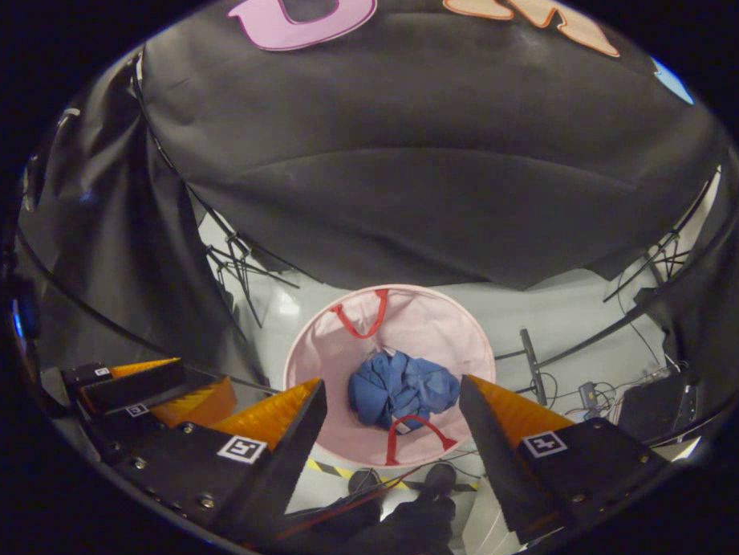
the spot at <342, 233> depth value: 74 centimetres
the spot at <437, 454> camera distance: 31 centimetres
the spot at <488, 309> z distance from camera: 91 centimetres
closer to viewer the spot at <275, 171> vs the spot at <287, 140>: the spot at <287, 140>
